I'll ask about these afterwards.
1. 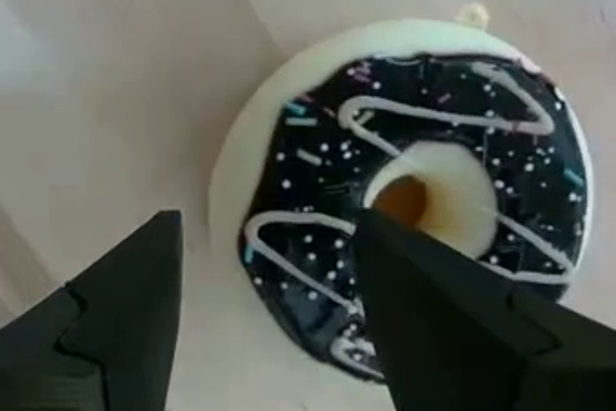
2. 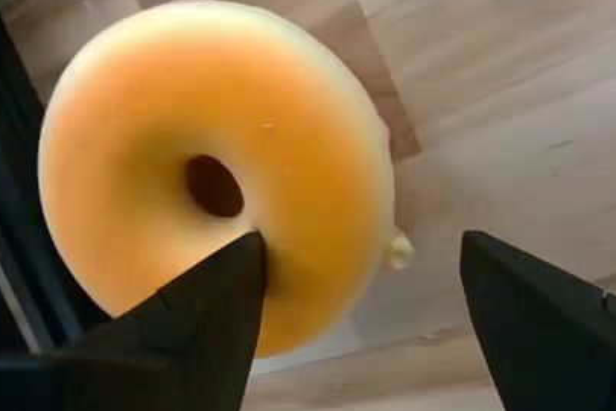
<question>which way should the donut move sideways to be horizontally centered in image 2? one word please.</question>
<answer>Right</answer>
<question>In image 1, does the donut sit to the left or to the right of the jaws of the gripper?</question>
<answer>Right</answer>
